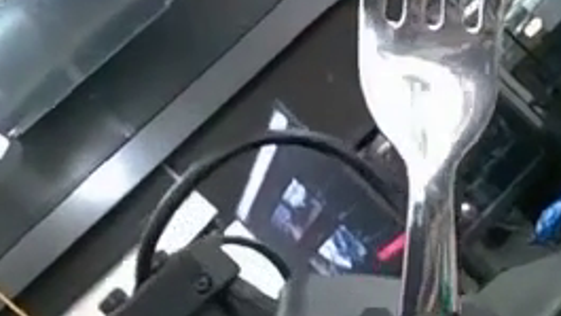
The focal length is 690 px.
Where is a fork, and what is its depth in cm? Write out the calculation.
Pixel: (430, 47)
Opposite edges: (360, 67), (497, 83)
Apparent size = √((497 - 360)² + (83 - 67)²) = 138 px
Physical size ≈ 2.4 cm
Distance = focal length × physical size / apparent size = 690 × 2.4 / 138 = 12.0 cm
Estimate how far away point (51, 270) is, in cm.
352.2
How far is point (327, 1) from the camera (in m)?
3.670
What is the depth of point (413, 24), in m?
0.120
